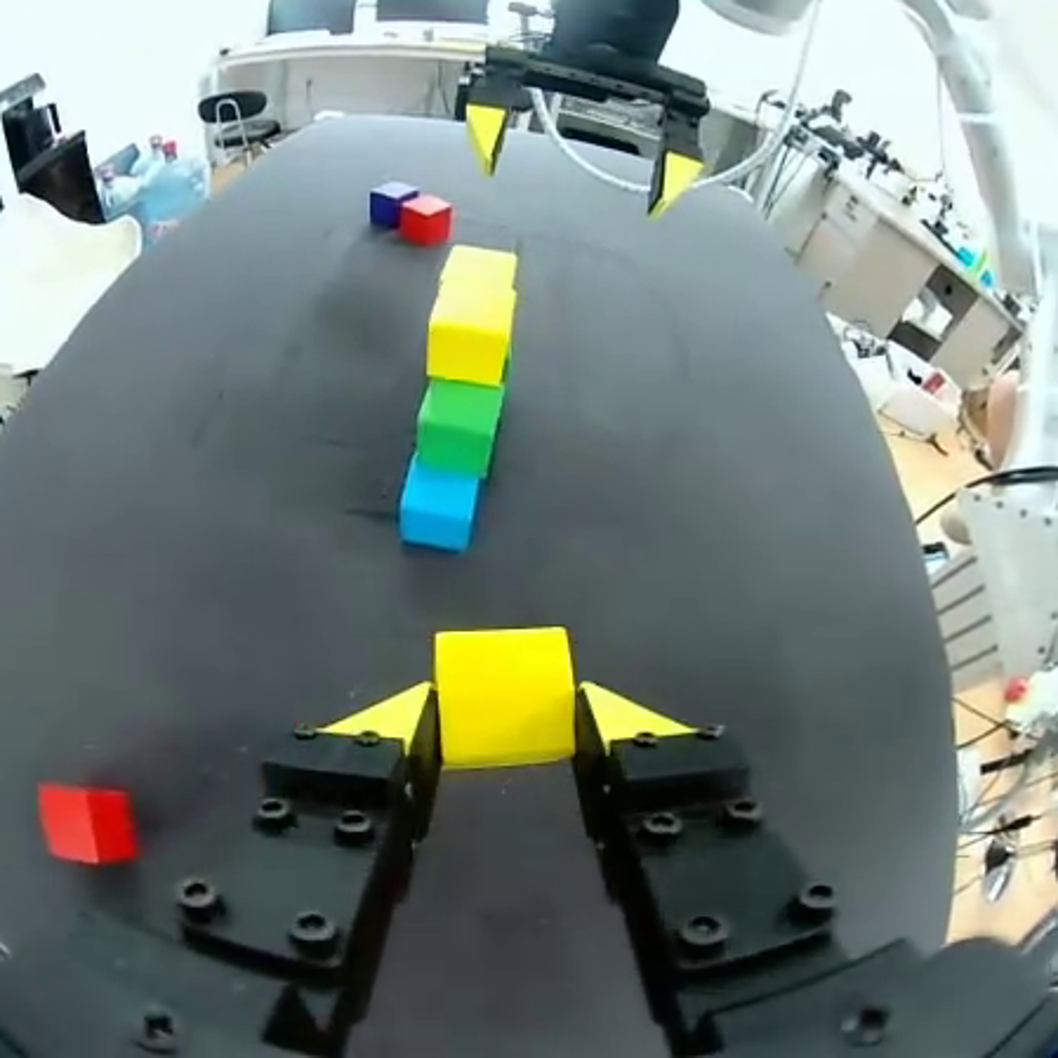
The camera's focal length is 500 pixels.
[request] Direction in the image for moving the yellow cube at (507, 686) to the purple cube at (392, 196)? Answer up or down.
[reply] Up
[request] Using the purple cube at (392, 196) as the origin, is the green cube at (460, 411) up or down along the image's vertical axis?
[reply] Down
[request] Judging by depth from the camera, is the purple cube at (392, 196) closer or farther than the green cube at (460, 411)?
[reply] Farther
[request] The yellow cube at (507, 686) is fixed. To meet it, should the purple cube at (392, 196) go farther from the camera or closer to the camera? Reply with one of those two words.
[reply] Closer
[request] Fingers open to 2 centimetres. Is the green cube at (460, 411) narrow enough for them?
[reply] No
